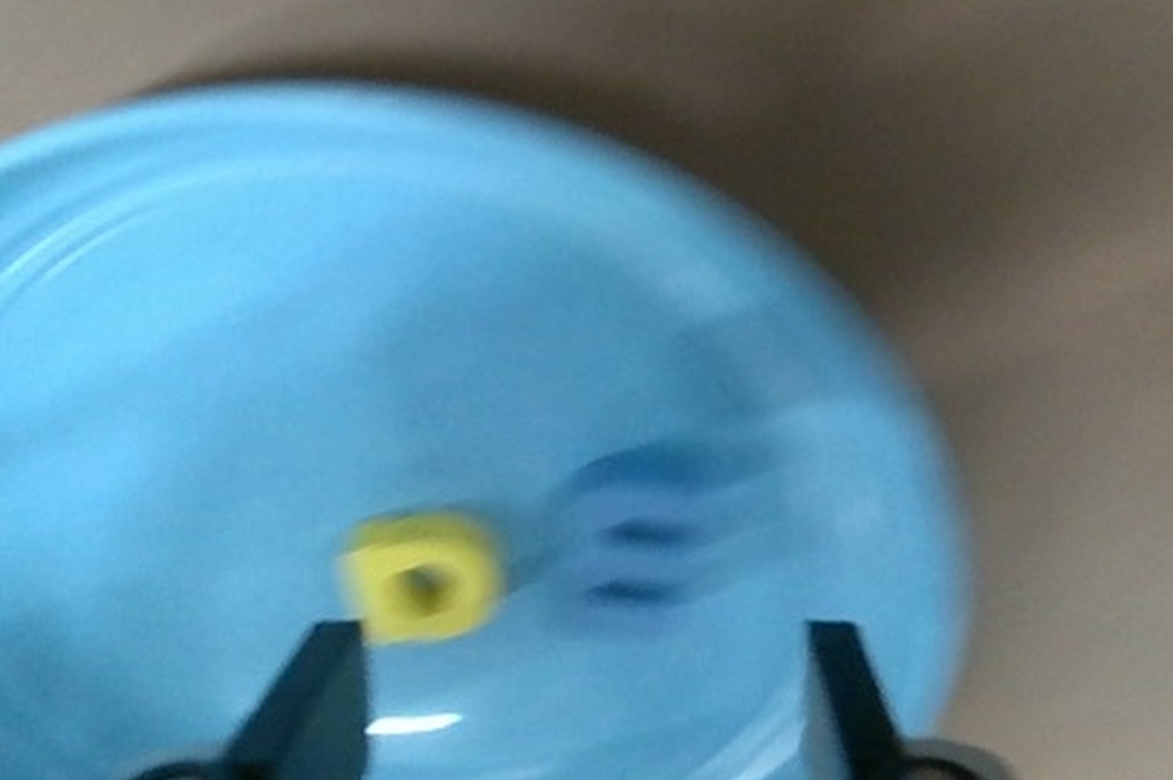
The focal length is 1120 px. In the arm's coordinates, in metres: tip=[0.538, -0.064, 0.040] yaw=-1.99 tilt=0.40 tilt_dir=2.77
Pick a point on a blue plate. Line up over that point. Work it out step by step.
Blue plate: pixel (65, 437)
Spot straight below the gripper: (592, 508)
Error right in the picture ≈ -0.088 m
Error up in the picture ≈ 0.018 m
Picture right, in the arm's axes = (cos(yaw), sin(yaw)) = (cos(-1.99), sin(-1.99)) = (-0.407, -0.913)
Picture up, in the arm's axes = (-sin(yaw), cos(yaw)) = (0.913, -0.407)
Move = error right · picture right + error up · picture up = -0.088 · (-0.407, -0.913) + 0.018 · (0.913, -0.407) = (0.052, 0.073) m
New position = tip + move = (0.538, -0.064) + (0.052, 0.073) = (0.590, 0.009) m
Distance to move = √(0.052² + 0.073²) = 0.090 m
Lined up before the move (within 0.02 m)? 0.090 ≥ 0.02, so no
